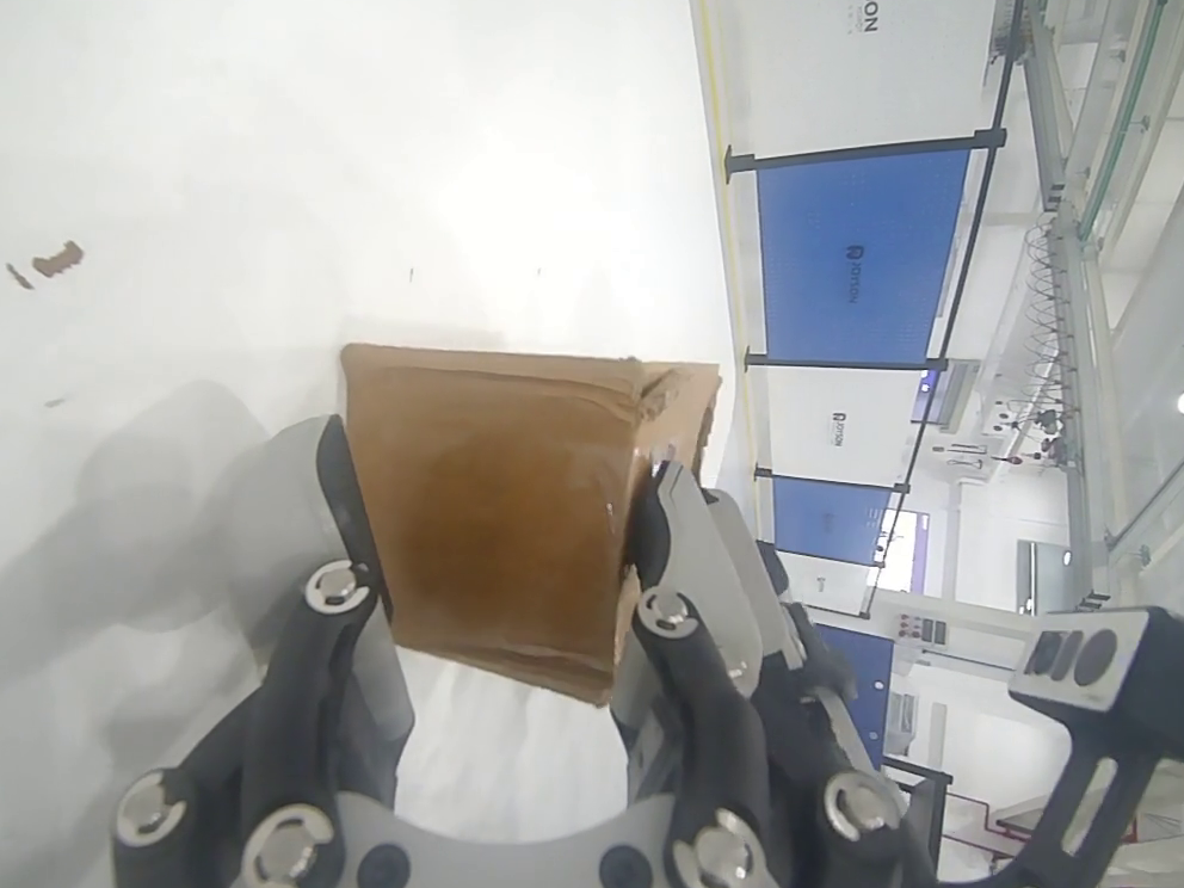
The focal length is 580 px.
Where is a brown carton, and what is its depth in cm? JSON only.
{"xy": [500, 472], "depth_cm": 11.5}
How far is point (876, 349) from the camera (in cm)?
357.7
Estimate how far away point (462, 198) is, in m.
0.184
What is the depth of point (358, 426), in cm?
12.6
